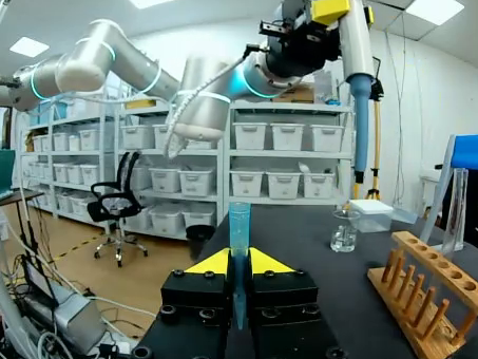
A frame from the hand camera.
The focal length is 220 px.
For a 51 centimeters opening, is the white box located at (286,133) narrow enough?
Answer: Yes
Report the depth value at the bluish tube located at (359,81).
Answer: Estimated at 15.0 centimeters.
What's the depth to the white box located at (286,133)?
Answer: Looks like 186.7 centimeters.
